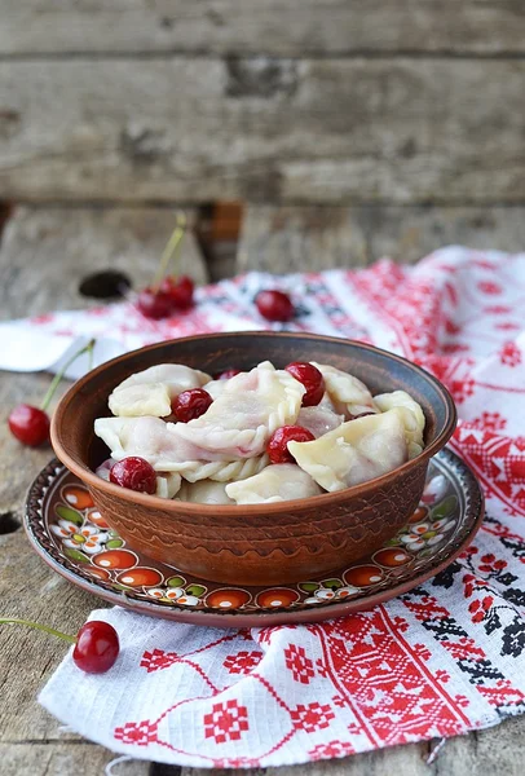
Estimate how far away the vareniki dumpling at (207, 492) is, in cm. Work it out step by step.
Opposite edges: (175, 498), (232, 501)
Real span ≈ 2.4 cm
Span in pixels = sqrt((232 - 175)^2 + (501 - 498)^2) = 57 px
Focal length ≈ 1960 px
Distance from the camera = focal length * real span / span in pixels = 1960 * 2.4 / 57 = 82.5 cm
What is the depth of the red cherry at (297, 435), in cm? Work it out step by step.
Opposite edges: (270, 438), (314, 438)
Real span ≈ 1.8 cm
Span in pixels = 314 - 270 = 44 px
Distance from the camera = focal length * real span / span in pixels = 1960 * 1.8 / 44 = 80.2 cm
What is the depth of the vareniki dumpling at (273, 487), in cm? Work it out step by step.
Opposite edges: (224, 490), (312, 479)
Real span ≈ 3.6 cm
Span in pixels = sqrt((312 - 224)^2 + (490 - 479)^2) = 89 px
Distance from the camera = focal length * real span / span in pixels = 1960 * 3.6 / 89 = 79.3 cm
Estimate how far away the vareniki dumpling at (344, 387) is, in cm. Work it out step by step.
Opposite edges: (316, 362), (350, 419)
Real span ≈ 2.9 cm
Span in pixels = sqrt((350 - 316)^2 + (419 - 362)^2) = 66 px
Distance from the camera = focal length * real span / span in pixels = 1960 * 2.9 / 66 = 86.1 cm
